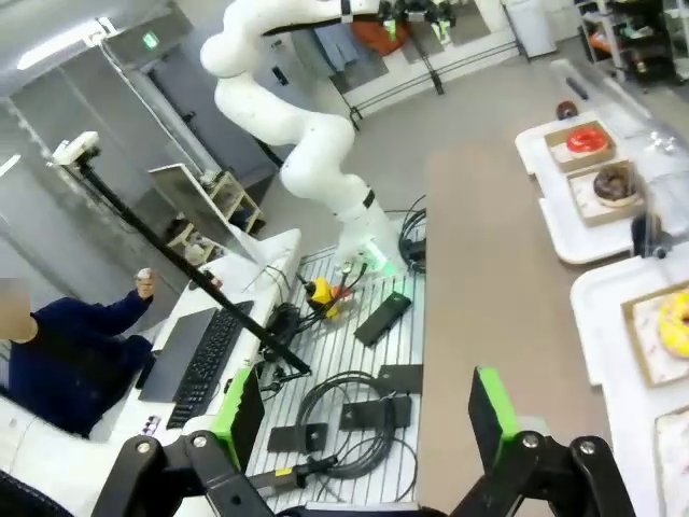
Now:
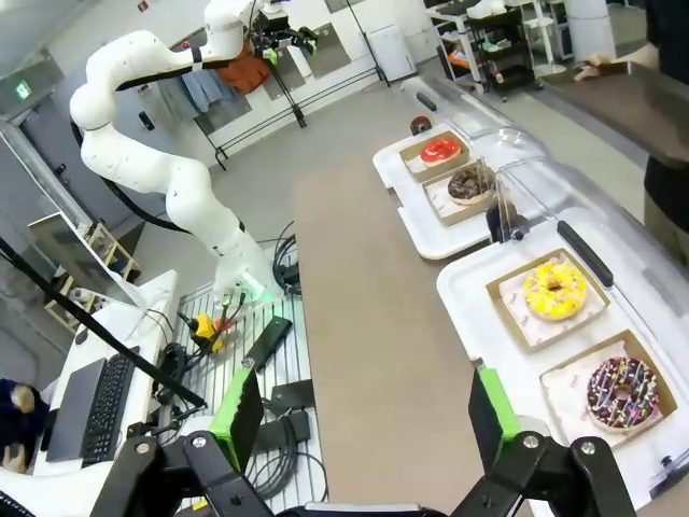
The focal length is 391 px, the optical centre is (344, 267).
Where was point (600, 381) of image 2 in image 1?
out of view
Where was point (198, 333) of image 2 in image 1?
[314, 297]
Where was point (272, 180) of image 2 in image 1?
[406, 145]
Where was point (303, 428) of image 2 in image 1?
[404, 414]
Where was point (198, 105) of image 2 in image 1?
[334, 63]
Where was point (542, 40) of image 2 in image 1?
[682, 32]
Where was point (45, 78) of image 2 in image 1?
[173, 29]
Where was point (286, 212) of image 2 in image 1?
[418, 180]
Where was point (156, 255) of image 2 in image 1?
[283, 209]
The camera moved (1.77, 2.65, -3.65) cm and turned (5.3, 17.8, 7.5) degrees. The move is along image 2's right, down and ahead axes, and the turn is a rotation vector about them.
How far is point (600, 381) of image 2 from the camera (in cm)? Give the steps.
Match in image 1: out of view, so can't triangulate
Depth ≈ 37.3 cm
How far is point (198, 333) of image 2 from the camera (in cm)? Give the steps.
Match in image 1: (314, 297)
Lens distortion: too large to triangulate
Depth ≈ 94.8 cm
